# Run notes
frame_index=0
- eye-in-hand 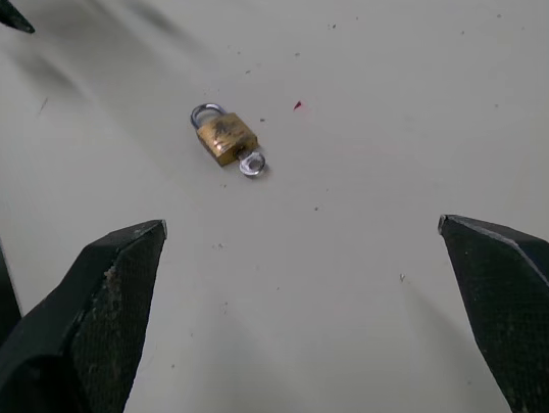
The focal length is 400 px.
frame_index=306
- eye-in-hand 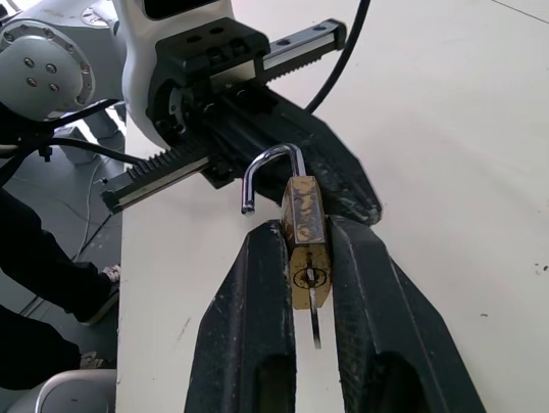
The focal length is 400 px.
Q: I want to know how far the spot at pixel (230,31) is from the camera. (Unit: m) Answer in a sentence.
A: The spot at pixel (230,31) lies at roughly 0.156 m from the camera.
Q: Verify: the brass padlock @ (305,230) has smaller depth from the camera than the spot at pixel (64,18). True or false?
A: True.
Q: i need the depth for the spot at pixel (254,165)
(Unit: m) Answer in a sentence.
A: The spot at pixel (254,165) sits 0.119 m from the camera.
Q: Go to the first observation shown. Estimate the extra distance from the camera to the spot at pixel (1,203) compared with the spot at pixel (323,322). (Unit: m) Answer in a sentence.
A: Seen from the camera, the spot at pixel (1,203) lies further off than the spot at pixel (323,322) by about 0.042 m.
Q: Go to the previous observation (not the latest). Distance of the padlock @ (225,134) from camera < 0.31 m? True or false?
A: True.
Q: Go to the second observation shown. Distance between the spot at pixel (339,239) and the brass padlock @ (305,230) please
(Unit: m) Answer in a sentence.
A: Measured point to point, the spot at pixel (339,239) and the brass padlock @ (305,230) are 0.008 m apart.
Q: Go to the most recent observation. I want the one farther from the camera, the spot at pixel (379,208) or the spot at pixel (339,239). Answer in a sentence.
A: Of the spot at pixel (379,208) and the spot at pixel (339,239), the more remote from the camera is the spot at pixel (379,208).
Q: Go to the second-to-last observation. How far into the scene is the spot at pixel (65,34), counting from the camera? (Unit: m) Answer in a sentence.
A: Measured from the camera, the spot at pixel (65,34) is 0.259 m away.
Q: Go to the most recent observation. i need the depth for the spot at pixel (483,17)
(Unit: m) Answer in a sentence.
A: Looking through the camera, the spot at pixel (483,17) is about 0.320 m away.
